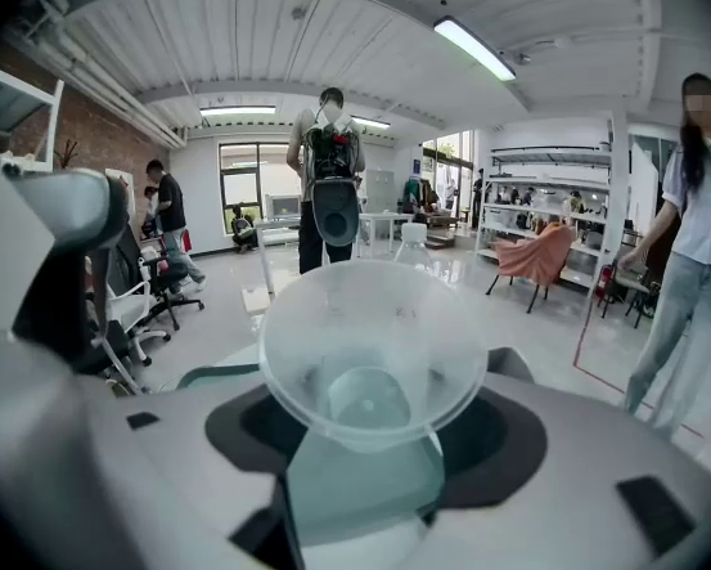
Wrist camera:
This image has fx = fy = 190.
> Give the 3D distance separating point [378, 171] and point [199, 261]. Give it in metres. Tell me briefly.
Approximately 4.85 m.
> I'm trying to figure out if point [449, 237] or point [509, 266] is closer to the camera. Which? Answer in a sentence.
It's point [509, 266].
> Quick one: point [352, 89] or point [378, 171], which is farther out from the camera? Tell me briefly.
Point [378, 171].
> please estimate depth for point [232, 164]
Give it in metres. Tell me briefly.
3.75 m.
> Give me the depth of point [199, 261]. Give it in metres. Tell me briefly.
About 3.61 m from the camera.
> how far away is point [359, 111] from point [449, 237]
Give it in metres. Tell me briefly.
About 3.35 m, straight-line.
